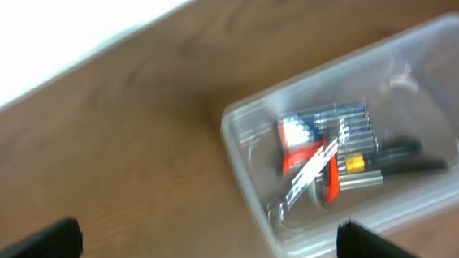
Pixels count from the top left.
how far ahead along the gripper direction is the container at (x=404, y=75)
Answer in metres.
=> It's 0.33 metres.
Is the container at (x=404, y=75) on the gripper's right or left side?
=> My answer: right.
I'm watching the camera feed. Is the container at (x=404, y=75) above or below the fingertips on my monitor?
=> The container at (x=404, y=75) appears above the fingertips in the image.
